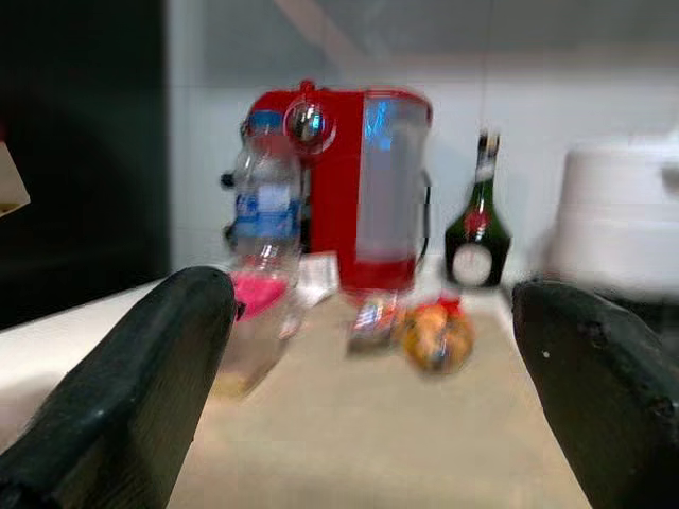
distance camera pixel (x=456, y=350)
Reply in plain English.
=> The camera sees pixel (x=456, y=350) at a depth of 34.4 cm.
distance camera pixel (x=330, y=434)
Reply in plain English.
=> The camera sees pixel (x=330, y=434) at a depth of 25.4 cm.
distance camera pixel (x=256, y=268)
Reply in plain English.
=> The camera sees pixel (x=256, y=268) at a depth of 35.9 cm.
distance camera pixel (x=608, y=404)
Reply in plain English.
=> The camera sees pixel (x=608, y=404) at a depth of 6.6 cm.
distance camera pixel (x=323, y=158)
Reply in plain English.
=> The camera sees pixel (x=323, y=158) at a depth of 53.5 cm.
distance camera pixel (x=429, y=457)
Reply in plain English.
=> The camera sees pixel (x=429, y=457) at a depth of 23.8 cm.
